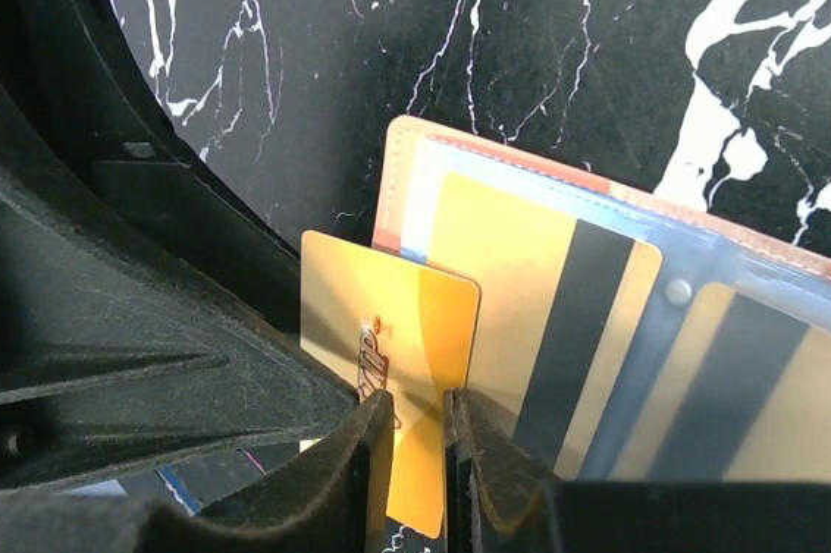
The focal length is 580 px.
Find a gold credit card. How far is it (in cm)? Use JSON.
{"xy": [567, 283], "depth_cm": 12.8}
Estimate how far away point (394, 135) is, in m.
0.151
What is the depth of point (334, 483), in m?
0.086
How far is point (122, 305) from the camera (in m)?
0.118
